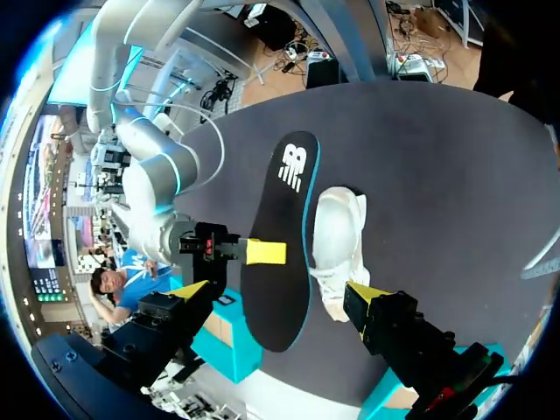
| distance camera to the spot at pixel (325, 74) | 82.0 cm |
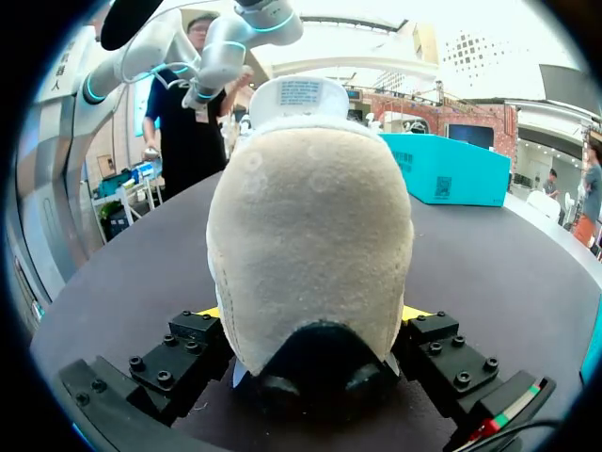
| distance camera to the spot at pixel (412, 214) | 31.0 cm |
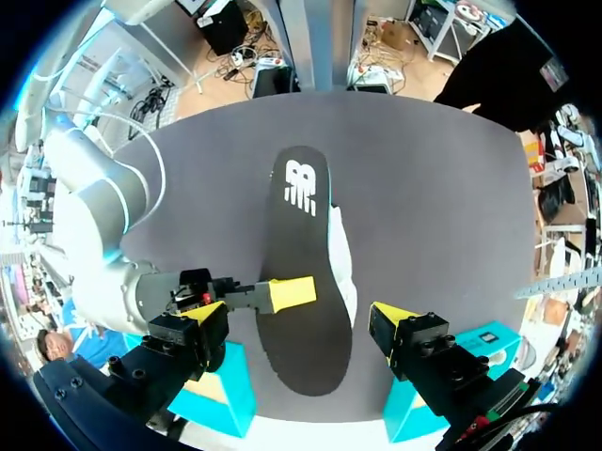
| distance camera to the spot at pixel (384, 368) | 39.1 cm |
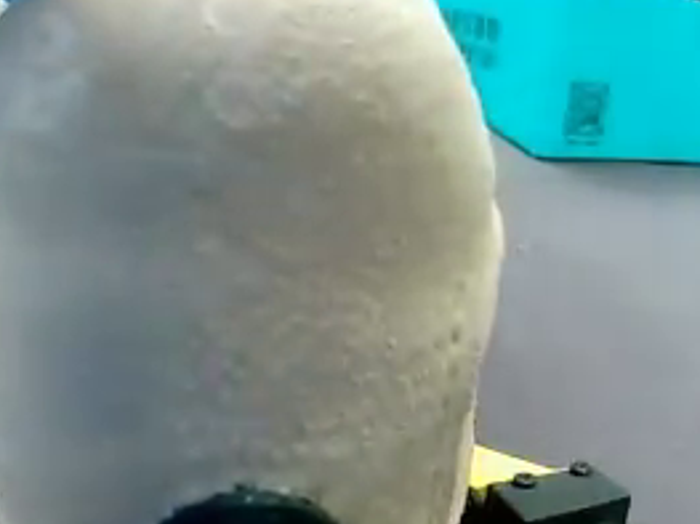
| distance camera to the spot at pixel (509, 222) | 29.3 cm |
